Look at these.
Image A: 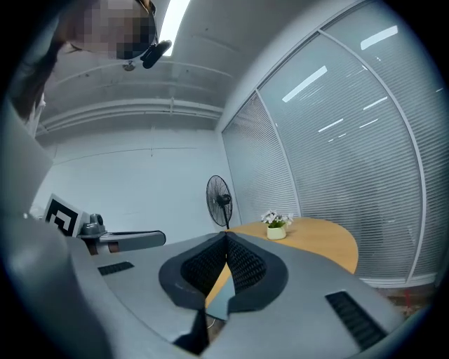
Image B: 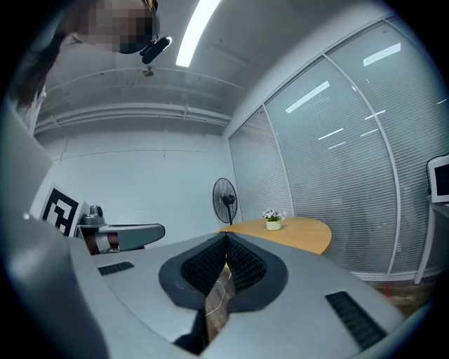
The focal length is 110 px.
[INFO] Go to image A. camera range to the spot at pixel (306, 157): 2.7 feet.
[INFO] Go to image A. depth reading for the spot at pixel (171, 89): 5.8 feet.
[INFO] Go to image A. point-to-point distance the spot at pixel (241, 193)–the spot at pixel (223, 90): 6.9 feet.
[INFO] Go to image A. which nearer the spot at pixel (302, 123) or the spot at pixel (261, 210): The spot at pixel (302, 123).
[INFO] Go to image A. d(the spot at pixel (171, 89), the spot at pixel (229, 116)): 5.1 feet.
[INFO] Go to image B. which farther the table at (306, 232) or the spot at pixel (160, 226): The table at (306, 232).
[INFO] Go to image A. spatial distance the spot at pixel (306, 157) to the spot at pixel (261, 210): 2.8 feet.
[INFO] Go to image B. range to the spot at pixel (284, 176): 4.1 feet.
